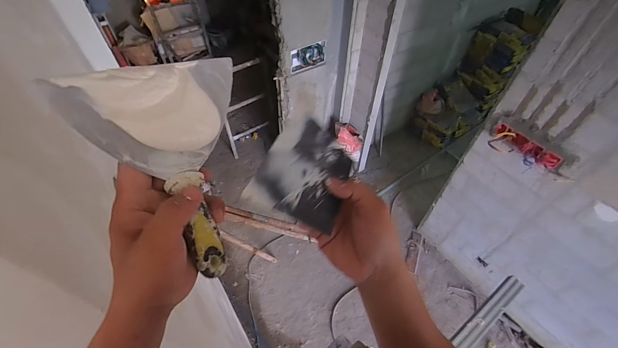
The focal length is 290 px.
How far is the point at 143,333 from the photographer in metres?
0.240

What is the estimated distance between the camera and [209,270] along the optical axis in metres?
0.281

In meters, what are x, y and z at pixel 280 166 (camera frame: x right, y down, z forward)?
(-0.029, -0.007, 0.291)

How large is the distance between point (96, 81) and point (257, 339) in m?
2.771

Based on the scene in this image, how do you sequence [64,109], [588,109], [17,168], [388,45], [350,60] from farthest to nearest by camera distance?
[350,60]
[388,45]
[588,109]
[17,168]
[64,109]

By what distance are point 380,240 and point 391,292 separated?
0.064 m

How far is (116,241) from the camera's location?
227mm

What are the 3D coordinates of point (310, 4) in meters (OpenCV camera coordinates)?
(0.011, -1.241, 2.122)

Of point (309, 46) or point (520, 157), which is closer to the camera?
point (520, 157)

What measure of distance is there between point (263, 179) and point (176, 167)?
0.078 meters

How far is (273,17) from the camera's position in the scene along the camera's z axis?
2047mm

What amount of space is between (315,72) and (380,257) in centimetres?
245.6

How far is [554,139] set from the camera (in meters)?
1.693

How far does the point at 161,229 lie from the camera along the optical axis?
228 mm

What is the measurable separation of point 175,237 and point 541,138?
7.213 feet

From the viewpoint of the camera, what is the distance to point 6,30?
2.935 ft

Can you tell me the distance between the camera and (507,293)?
1.483 m

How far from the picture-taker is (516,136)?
1799 millimetres

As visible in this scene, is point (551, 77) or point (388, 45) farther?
point (388, 45)

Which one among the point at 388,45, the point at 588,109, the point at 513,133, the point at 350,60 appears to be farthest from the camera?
the point at 350,60

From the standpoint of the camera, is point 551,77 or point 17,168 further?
point 551,77

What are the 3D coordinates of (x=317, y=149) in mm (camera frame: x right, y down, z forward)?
(10, -28, 333)

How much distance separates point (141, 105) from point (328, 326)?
8.980 feet
